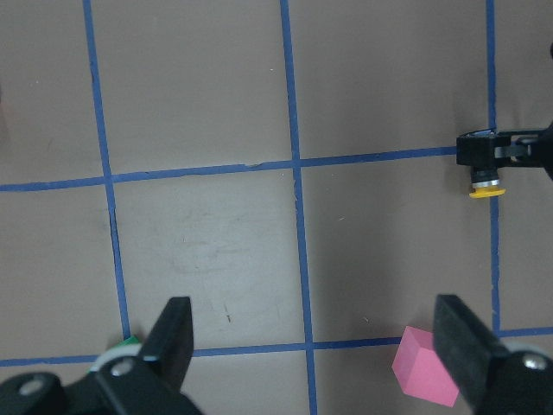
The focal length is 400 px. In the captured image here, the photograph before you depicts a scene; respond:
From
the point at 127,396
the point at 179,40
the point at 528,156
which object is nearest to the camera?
the point at 127,396

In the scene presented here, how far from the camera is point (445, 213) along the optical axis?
1.630 ft

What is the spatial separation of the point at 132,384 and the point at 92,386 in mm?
11

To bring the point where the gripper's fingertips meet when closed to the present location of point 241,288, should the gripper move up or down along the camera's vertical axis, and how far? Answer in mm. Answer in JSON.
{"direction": "down", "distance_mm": 66}

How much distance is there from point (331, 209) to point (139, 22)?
0.323m

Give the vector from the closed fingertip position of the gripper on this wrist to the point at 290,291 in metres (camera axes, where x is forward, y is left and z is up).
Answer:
(0.356, 0.002, -0.070)

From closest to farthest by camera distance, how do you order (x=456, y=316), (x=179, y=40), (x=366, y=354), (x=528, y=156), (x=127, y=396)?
(x=127, y=396)
(x=456, y=316)
(x=528, y=156)
(x=179, y=40)
(x=366, y=354)

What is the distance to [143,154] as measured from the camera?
50.1 centimetres

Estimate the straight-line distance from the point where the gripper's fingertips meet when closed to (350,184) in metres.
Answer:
0.351

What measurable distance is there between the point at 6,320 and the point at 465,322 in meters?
0.600

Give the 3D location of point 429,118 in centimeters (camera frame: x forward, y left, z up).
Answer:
(48.5, -17.6, 10.6)

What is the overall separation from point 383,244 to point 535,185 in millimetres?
196

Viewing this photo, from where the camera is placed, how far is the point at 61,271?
1.712ft

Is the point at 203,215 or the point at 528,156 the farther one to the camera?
the point at 203,215

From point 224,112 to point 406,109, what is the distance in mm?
220

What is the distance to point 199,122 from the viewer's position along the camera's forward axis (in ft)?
1.621

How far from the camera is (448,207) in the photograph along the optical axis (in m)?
0.496

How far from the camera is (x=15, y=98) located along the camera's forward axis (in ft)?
1.634

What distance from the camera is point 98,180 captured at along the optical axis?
50.7 centimetres

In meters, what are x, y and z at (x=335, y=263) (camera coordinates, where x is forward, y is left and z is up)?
(0.509, -0.066, -0.072)

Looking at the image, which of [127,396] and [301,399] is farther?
[301,399]

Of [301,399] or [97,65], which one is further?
[301,399]

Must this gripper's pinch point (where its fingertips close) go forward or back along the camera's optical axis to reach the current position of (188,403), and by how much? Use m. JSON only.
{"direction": "back", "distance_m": 0.079}

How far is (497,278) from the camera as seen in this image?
1.653 feet

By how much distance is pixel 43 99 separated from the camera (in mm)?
497

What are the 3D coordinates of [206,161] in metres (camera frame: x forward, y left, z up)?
(0.499, 0.095, 0.056)

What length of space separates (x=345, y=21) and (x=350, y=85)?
74mm
